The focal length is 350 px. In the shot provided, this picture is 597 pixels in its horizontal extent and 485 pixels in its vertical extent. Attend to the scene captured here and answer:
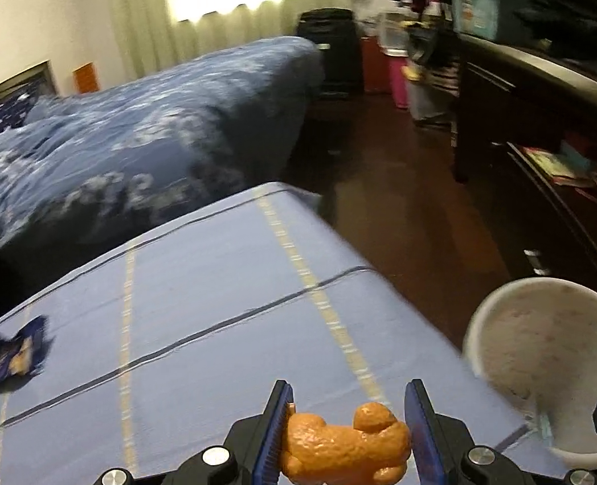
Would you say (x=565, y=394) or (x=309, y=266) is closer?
(x=309, y=266)

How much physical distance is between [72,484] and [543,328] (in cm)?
51.3

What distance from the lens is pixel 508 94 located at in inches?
28.52

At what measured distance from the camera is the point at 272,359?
0.216 metres

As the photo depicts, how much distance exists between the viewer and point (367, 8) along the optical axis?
2357 mm

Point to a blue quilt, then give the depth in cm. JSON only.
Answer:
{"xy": [125, 137], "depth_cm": 52.3}

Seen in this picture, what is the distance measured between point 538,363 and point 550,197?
0.399 metres

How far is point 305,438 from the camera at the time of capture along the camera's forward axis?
91 millimetres

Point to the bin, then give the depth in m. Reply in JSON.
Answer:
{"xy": [546, 348], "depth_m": 0.365}

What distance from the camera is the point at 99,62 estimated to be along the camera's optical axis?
8.398 ft

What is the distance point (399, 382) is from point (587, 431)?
0.355 meters

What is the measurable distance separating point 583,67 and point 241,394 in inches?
30.67

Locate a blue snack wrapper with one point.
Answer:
(5, 359)

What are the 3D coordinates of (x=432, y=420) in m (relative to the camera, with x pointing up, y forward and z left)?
(-0.048, 0.081, -0.036)

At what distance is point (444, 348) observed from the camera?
199mm

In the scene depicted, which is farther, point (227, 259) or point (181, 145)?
point (181, 145)

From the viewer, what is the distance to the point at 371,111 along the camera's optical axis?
2.272 metres

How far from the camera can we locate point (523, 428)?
14.3 centimetres

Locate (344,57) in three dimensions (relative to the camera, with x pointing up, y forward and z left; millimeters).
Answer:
(1423, 2386, -295)

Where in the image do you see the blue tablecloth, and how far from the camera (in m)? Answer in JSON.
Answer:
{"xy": [216, 308], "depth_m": 0.264}
